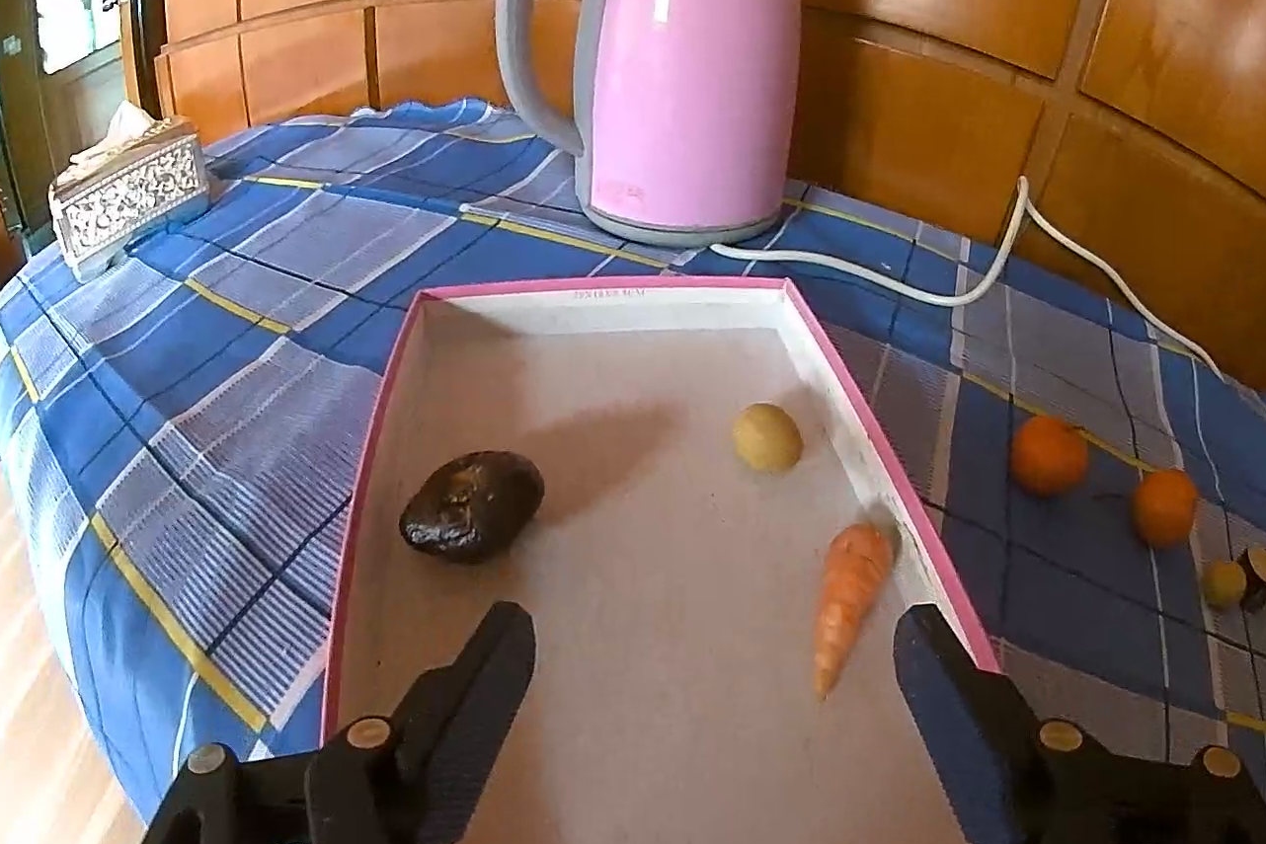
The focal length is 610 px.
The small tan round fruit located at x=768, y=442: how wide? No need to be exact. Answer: 1 in
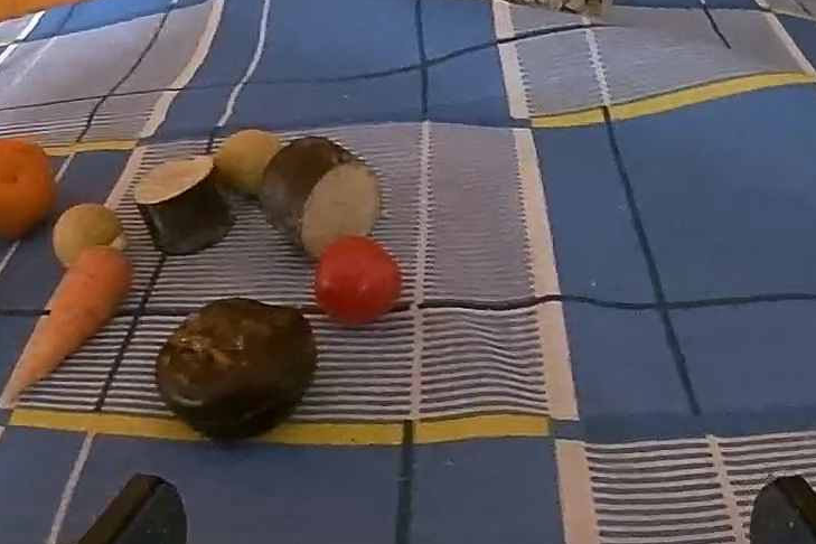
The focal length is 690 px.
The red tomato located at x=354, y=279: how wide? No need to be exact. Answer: 1 in
